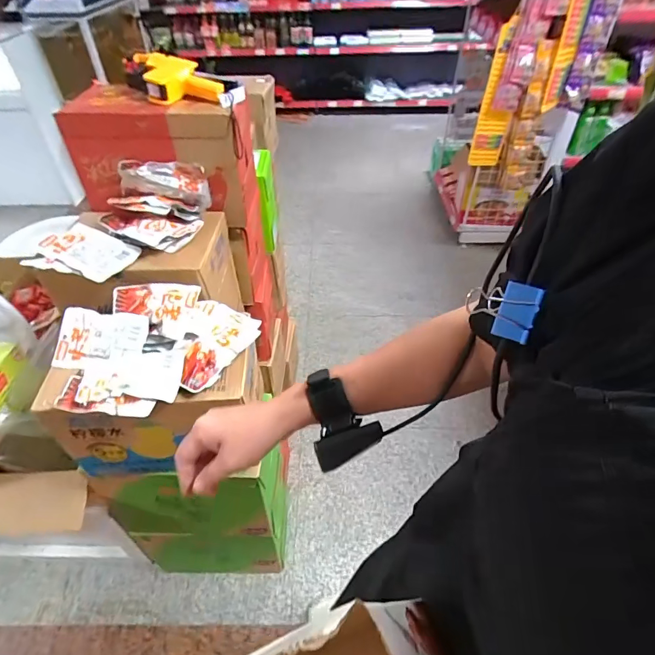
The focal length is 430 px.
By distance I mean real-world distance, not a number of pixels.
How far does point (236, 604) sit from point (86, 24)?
104.70 inches

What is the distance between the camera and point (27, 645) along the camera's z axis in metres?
1.079

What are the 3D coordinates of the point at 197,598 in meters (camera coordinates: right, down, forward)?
(-0.348, 0.726, 1.147)

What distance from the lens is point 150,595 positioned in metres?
1.156

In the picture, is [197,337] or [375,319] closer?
[197,337]

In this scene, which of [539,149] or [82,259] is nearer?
[82,259]

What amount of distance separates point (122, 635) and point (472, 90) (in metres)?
2.657

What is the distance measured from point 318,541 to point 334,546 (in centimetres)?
5.0

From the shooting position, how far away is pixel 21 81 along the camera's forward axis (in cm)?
211.6

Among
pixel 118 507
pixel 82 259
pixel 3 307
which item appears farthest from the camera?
pixel 3 307

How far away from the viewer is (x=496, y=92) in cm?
168.7

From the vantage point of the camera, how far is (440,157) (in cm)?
254.4

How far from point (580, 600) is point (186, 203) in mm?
792

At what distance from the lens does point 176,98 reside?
30.20 inches

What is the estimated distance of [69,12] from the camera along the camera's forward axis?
204.4 cm

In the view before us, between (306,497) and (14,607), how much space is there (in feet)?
2.680

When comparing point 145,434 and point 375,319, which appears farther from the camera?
point 375,319

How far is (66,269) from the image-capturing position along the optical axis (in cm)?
69.1

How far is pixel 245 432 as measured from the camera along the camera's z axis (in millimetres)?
420

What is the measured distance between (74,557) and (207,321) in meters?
0.962

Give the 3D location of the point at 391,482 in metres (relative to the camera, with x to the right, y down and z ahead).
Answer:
(0.207, 0.501, 1.383)

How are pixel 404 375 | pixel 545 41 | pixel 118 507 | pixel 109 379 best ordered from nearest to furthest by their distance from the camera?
pixel 404 375
pixel 109 379
pixel 118 507
pixel 545 41

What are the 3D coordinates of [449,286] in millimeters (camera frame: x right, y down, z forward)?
(570, -190, 1996)
